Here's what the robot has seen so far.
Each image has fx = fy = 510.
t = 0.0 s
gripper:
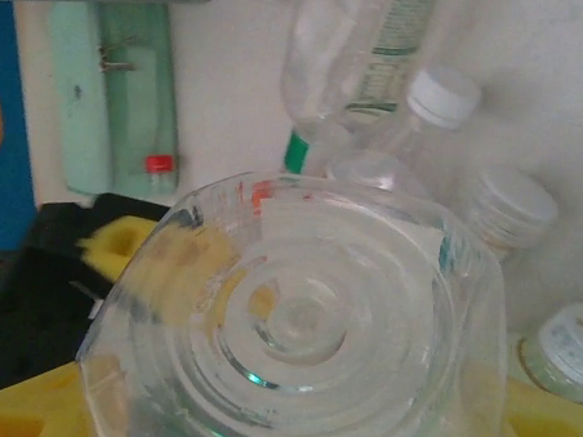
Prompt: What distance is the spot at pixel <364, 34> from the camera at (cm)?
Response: It's roughly 25.9 cm from the lens.

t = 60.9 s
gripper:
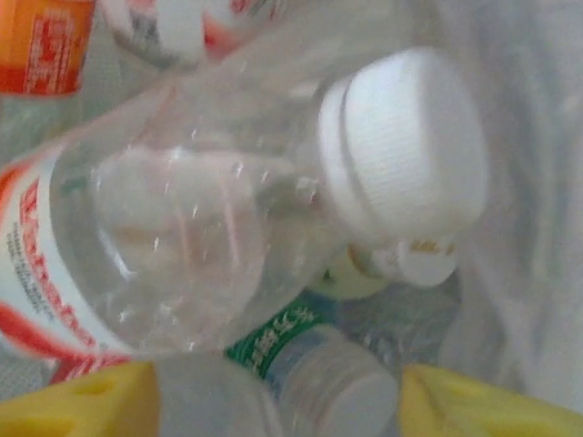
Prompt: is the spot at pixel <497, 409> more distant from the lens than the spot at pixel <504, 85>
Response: no

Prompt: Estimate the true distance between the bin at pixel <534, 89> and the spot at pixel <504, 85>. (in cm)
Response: Approximately 2.2 cm.

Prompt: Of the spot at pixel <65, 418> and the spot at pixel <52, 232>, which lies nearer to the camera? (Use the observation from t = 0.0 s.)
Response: The nearer one is the spot at pixel <65, 418>.

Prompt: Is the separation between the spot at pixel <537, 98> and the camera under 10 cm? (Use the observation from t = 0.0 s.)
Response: no

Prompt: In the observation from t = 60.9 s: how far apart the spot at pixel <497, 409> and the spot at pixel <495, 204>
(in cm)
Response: Around 33.2 cm.

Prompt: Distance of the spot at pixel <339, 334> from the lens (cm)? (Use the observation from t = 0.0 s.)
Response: About 7.5 cm from the camera.

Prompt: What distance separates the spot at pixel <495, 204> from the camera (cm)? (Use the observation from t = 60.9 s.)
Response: Depth: 38.1 cm.

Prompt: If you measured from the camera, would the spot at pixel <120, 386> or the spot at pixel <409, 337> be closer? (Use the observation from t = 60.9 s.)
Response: Going with the spot at pixel <120, 386>.

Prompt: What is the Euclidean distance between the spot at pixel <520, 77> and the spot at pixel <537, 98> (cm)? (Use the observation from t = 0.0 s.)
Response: Best guess: 1.4 cm.

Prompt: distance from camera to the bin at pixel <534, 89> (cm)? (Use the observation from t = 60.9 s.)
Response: Roughly 38.9 cm.

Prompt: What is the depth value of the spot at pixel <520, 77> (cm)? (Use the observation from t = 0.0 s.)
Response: That's 25.2 cm.

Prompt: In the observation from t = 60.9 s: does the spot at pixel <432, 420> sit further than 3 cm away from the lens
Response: yes

